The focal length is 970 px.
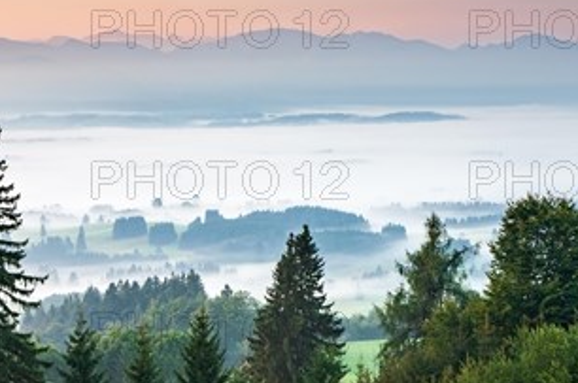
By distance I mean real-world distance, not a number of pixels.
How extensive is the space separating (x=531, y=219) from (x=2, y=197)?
41301 millimetres

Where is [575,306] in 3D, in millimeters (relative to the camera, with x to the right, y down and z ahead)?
(21282, 8587, 72442)

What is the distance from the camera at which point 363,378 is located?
7605 cm

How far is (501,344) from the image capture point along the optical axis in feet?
221

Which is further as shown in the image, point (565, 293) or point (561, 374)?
point (565, 293)

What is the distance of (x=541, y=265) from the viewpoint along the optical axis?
74.5 meters

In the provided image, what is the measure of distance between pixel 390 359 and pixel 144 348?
24.3 m

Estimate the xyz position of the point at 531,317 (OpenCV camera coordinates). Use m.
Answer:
(18.00, 9.40, 72.18)

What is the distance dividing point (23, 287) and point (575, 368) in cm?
2820

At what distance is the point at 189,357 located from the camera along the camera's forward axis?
62.7 meters

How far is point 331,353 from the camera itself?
209ft

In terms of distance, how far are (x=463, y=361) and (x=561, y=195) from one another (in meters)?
19.3

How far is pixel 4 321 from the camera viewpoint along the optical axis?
50008 millimetres

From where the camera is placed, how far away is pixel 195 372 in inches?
2446

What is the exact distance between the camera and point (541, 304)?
71914mm

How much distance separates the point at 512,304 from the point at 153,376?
27614 mm

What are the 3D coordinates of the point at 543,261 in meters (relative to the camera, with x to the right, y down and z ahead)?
(19.38, 5.35, 74.43)

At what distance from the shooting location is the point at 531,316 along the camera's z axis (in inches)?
2857

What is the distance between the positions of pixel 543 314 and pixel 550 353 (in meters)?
26.1
